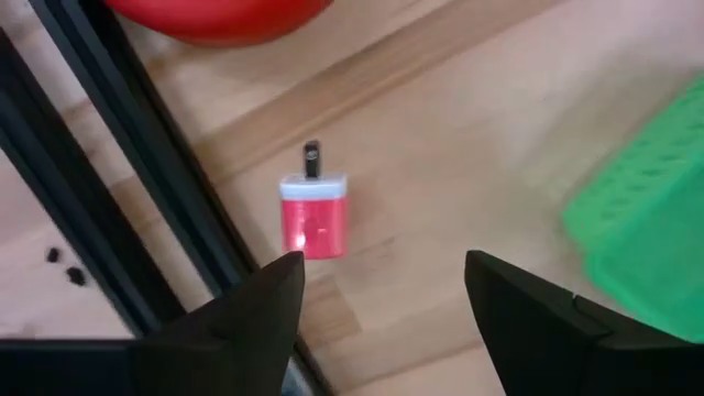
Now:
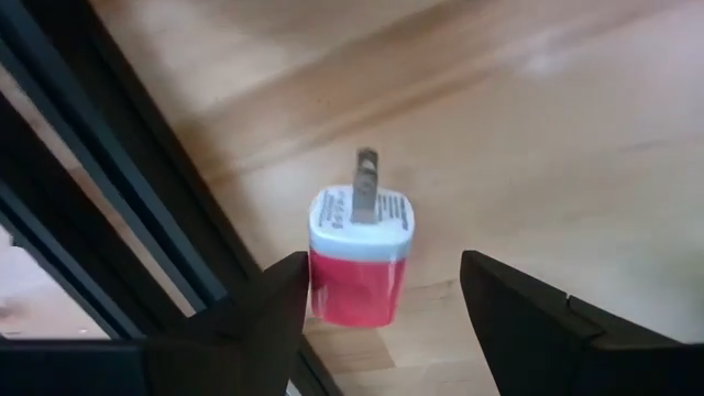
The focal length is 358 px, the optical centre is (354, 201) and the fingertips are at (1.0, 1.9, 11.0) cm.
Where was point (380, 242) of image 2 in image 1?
[326, 185]
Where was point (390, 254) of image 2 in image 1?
[334, 194]
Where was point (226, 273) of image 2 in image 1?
[234, 257]
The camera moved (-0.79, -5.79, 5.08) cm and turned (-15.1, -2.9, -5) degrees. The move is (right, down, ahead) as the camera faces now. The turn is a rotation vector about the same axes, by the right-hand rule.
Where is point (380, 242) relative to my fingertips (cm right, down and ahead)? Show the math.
Same point in image 1: (326, 185)
Lens distortion: small
Corrected for the turn = (326, 185) rotated by (15.1, 2.9, 5) degrees = (349, 86)
Shift in y = 86 - 242 = -156 px
Pixels from centre = 86 - 201 = -115 px
Depth = (focal length * move down - pixels from centre * move ahead) / shift = (358 * (-5.79) - (-115) * 5.08) / (-156) = (-2072.82 - (-584.2)) / (-156) = -1488.62 / (-156) = 9.5 cm
Right of the camera = (x - centre x) * depth / focal length = (380 - 354) * 9.5 / 358 = 0.7 cm
Down from the camera = (y - centre y) * depth / focal length = (242 - 201) * 9.5 / 358 = 1.1 cm
Offset = (right, down, depth) - fingertips = (0.7, 1.1, 9.5) - (1.0, 1.9, 11.0) = (-0.3, -0.8, -1.5) cm
If I closed now, would that point be between the fingertips? maybe
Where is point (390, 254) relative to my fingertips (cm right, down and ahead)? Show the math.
Same point in image 1: (334, 194)
Lens distortion: small
Corrected for the turn = (334, 194) rotated by (15.1, 2.9, 5) degrees = (357, 96)
Shift in y = 96 - 254 = -158 px
Pixels from centre = 96 - 201 = -105 px
Depth = (focal length * move down - pixels from centre * move ahead) / shift = (358 * (-5.79) - (-105) * 5.08) / (-158) = (-2072.82 - (-533.4)) / (-158) = -1539.42 / (-158) = 9.7 cm
Right of the camera = (x - centre x) * depth / focal length = (390 - 354) * 9.7 / 358 = 1.0 cm
Down from the camera = (y - centre y) * depth / focal length = (254 - 201) * 9.7 / 358 = 1.4 cm
Offset = (right, down, depth) - fingertips = (1.0, 1.4, 9.7) - (1.0, 1.9, 11.0) = (0.0, -0.5, -1.3) cm
If I closed now, would that point be between the fingertips? yes
